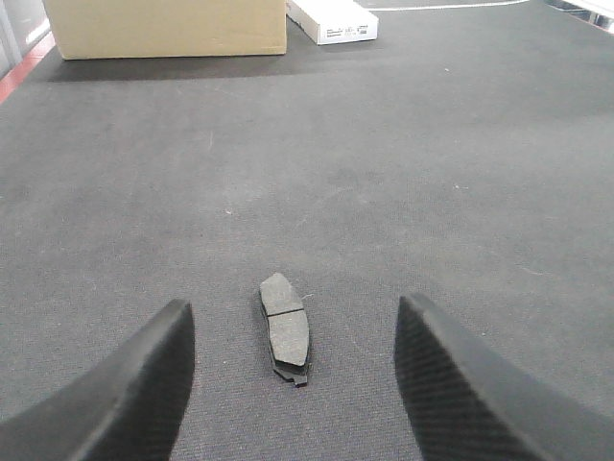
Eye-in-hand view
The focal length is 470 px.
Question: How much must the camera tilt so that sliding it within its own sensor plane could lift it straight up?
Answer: roughly 38 degrees

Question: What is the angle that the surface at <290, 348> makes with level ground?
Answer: roughly 1 degree

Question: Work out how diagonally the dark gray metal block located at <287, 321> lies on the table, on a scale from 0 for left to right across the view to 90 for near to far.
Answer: roughly 78 degrees

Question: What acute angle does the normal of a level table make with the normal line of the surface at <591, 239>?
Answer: roughly 0 degrees

